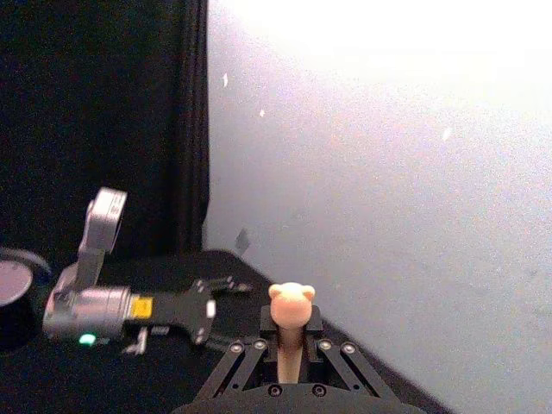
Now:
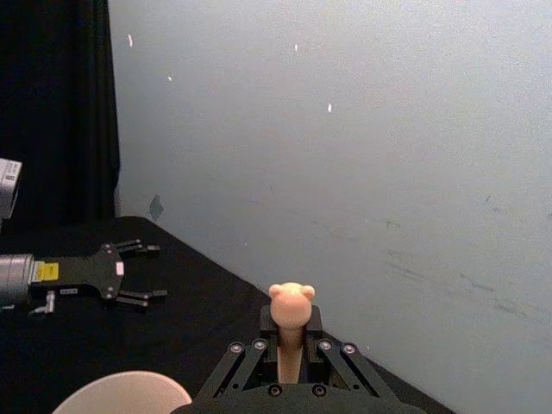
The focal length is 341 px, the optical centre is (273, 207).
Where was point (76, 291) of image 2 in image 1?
[167, 331]
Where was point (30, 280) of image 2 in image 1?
[125, 316]
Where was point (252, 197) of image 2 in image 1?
[347, 234]
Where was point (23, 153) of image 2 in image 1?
[128, 183]
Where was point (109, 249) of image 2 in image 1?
[200, 287]
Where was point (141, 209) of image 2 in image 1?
[228, 242]
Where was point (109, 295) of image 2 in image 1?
[199, 339]
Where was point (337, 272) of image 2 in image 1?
[456, 329]
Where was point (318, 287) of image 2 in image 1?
[429, 345]
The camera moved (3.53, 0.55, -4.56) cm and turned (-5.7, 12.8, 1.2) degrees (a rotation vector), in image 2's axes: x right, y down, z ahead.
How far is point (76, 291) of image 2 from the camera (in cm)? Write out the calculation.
Same point in image 1: (167, 331)
Lens distortion: small
Corrected for the turn = (167, 331) rotated by (5.7, -12.8, -1.2) degrees = (83, 307)
Shift in y = 307 - 291 = 16 px
Pixels from centre = 307 - 207 = 100 px
Depth = (focal length × move down - pixels from centre × move ahead) / shift = (341 × 0.55 - 100 × (-4.56)) / 16 = (187.55 - (-456)) / 16 = 643.55 / 16 = 40.2 cm
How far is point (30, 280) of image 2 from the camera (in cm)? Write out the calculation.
Same point in image 1: (125, 316)
Lens distortion: small
Corrected for the turn = (125, 316) rotated by (5.7, -12.8, -1.2) degrees = (32, 296)
Shift in y = 296 - 280 = 16 px
Pixels from centre = 296 - 207 = 89 px
Depth = (focal length × move down - pixels from centre × move ahead) / shift = (341 × 0.55 - 89 × (-4.56)) / 16 = (187.55 - (-405.84)) / 16 = 593.39 / 16 = 37.1 cm
